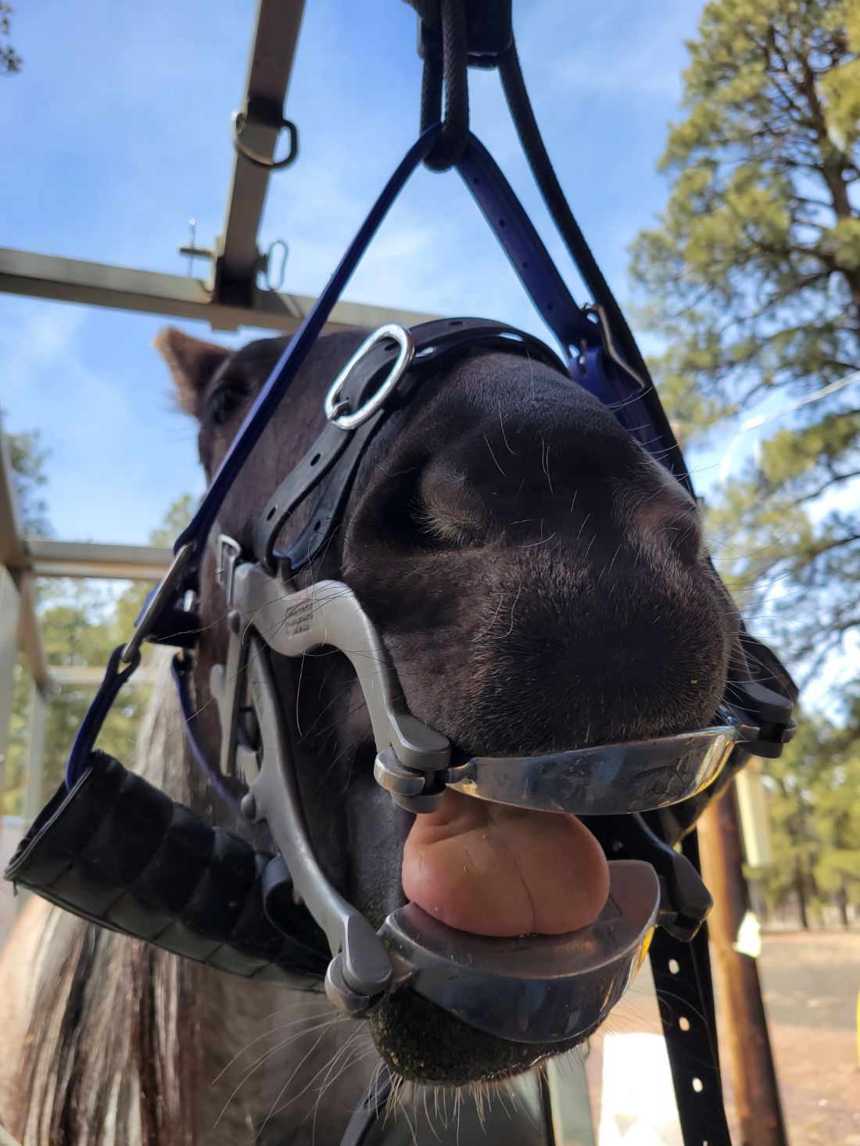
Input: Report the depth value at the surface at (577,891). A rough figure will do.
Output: 35 centimeters.
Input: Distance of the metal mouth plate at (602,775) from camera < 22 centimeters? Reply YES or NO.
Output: NO.
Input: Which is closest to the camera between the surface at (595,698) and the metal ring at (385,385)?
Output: The surface at (595,698).
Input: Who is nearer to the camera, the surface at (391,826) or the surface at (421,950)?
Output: The surface at (421,950).
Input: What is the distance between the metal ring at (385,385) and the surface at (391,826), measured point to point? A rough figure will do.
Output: 17 centimeters.
